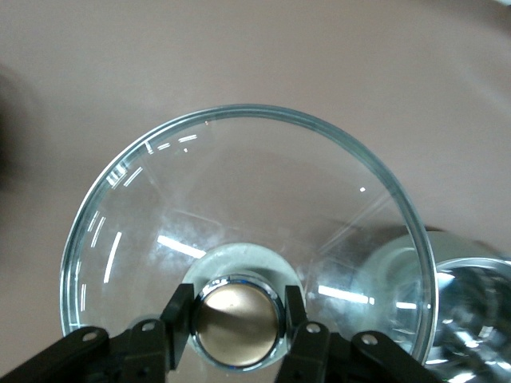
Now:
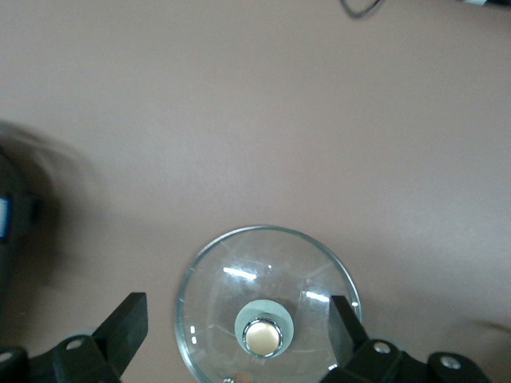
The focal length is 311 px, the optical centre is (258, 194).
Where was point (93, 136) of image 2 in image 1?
[26, 57]
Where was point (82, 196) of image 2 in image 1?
[22, 112]
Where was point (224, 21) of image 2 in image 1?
out of view
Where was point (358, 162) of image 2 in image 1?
[254, 91]
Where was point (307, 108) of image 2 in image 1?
[215, 42]
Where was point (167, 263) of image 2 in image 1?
[99, 171]
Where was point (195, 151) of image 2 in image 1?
[119, 75]
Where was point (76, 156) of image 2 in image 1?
[12, 75]
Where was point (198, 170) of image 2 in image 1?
[122, 93]
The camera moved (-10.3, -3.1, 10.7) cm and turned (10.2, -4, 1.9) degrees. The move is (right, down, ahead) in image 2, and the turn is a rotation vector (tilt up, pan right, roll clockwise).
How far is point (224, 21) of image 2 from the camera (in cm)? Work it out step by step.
Same point in image 1: out of view, so can't triangulate
Depth by eye ≈ 42.0 cm
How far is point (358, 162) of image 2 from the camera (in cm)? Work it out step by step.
Same point in image 1: (254, 91)
Lens distortion: small
With the camera's turn undone = (254, 91) rotated by (-10.2, 4, -1.9) degrees = (273, 149)
Shift in x = 273 - 358 = -85 px
Pixels from centre = 273 - 258 = 15 px
Depth = (focal length × move right - pixels from centre × move ahead) / shift = (311 × (-10.3) - 15 × 10.7) / (-85) = (-3203.3 - 160.5) / (-85) = -3363.8 / (-85) = 39.6 cm
